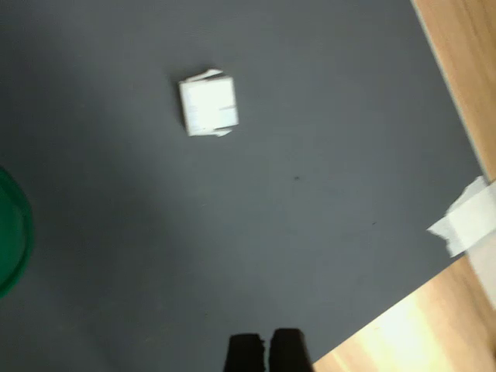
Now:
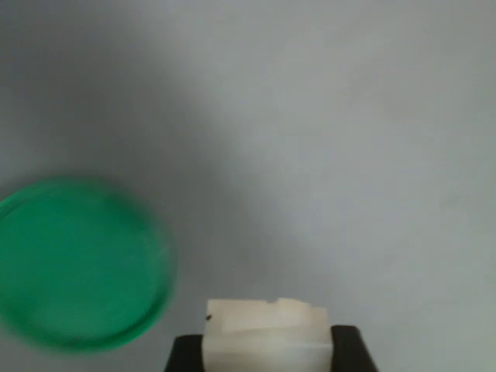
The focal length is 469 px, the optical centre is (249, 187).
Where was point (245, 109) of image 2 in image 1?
[105, 83]
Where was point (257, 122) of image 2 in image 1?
[117, 96]
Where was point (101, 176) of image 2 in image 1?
out of view
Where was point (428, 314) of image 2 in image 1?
[277, 282]
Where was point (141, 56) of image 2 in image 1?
[2, 25]
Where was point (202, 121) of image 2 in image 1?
[63, 91]
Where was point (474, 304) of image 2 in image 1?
[317, 274]
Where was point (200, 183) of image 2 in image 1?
[60, 151]
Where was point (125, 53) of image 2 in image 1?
out of view
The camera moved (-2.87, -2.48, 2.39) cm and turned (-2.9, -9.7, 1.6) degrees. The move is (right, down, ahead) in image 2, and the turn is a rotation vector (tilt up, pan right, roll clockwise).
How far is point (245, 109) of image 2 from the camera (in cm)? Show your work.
In image 1: (105, 83)
Lens distortion: small
Corrected for the turn = (105, 83) rotated by (2.9, 9.7, -1.6) degrees = (184, 65)
Disparity in x = 184 - 245 = -61 px
Pixels from centre = 184 - 249 = -65 px
Depth = (focal length * move right - pixels from centre * move ahead) / disparity = (469 * (-2.87) - (-65) * 2.39) / (-61) = (-1346.03 - (-155.35)) / (-61) = -1190.68 / (-61) = 19.5 cm
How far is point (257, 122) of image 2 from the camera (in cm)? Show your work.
In image 1: (117, 96)
Lens distortion: small
Corrected for the turn = (117, 96) rotated by (2.9, 9.7, -1.6) degrees = (196, 77)
Disparity in x = 196 - 257 = -61 px
Pixels from centre = 196 - 249 = -53 px
Depth = (focal length * move right - pixels from centre * move ahead) / disparity = (469 * (-2.87) - (-53) * 2.39) / (-61) = (-1346.03 - (-126.67)) / (-61) = -1219.36 / (-61) = 20.0 cm
